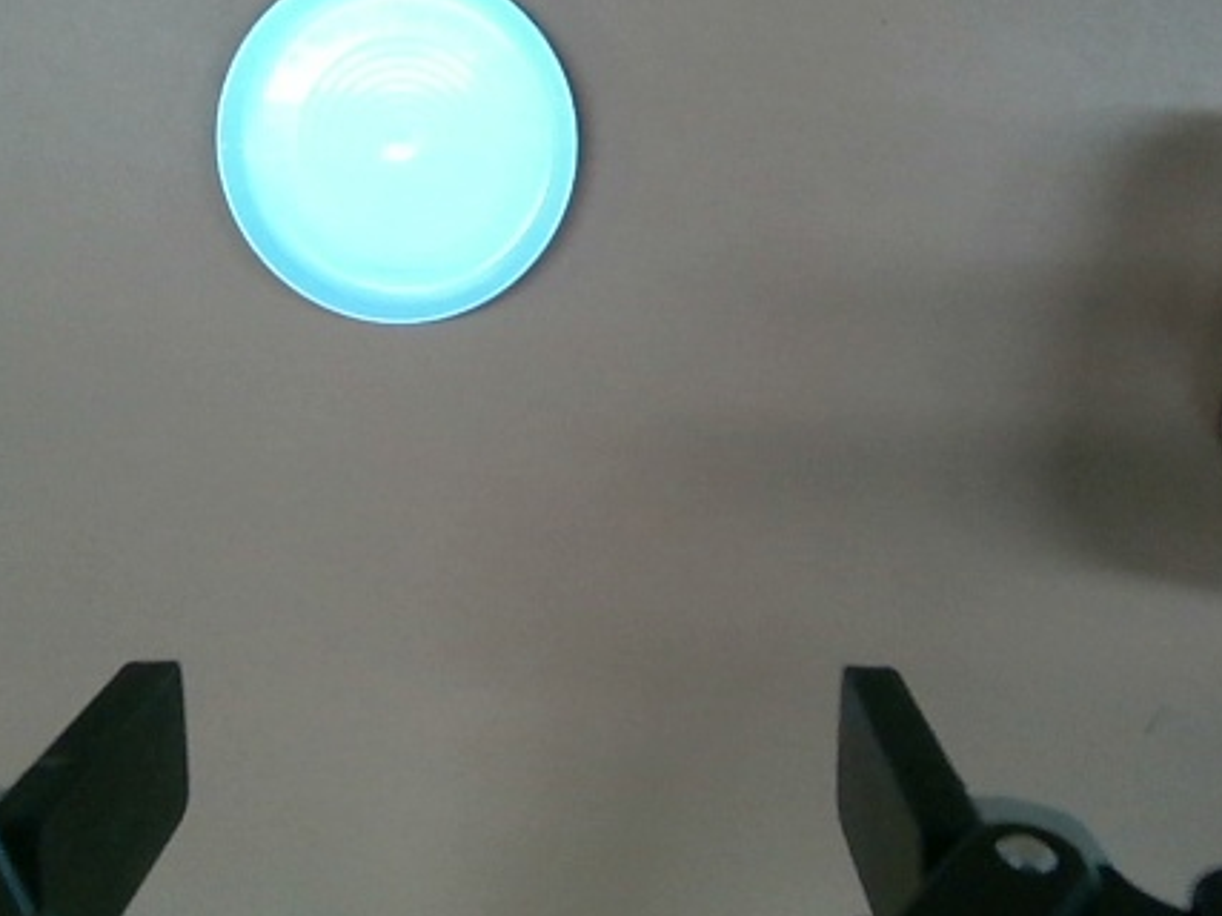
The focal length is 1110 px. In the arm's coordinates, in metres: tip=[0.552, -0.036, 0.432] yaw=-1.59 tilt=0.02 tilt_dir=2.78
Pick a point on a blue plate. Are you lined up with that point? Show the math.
Blue plate: pixel (396, 124)
Spot straight below the gripper: (568, 341)
Error right in the picture ≈ -0.085 m
Error up in the picture ≈ 0.117 m
Picture right, in the arm's axes = (cos(yaw), sin(yaw)) = (cos(-1.59), sin(-1.59)) = (-0.019, -1.000)
Picture up, in the arm's axes = (-sin(yaw), cos(yaw)) = (1.000, -0.019)
Move = error right × picture right + error up × picture up = -0.085 × (-0.019, -1.000) + 0.117 × (1.000, -0.019) = (0.119, 0.083) m
Target = tip + move = (0.552, -0.036) + (0.119, 0.083) = (0.671, 0.047) m
Length of the move = √(0.119² + 0.083²) = 0.145 m
Lined up (within 0.02 m)? 0.145 ≥ 0.02, so no
